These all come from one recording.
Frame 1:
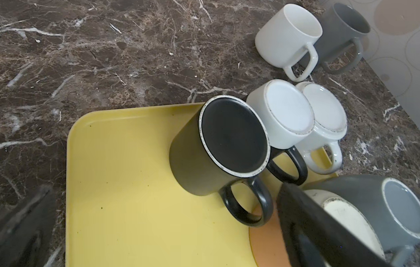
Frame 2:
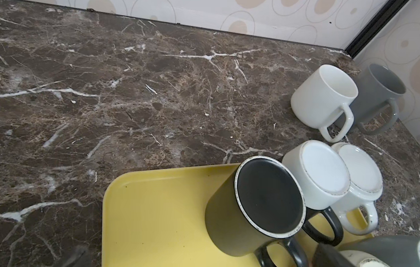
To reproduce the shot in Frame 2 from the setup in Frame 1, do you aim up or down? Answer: up
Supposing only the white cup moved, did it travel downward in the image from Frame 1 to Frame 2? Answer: yes
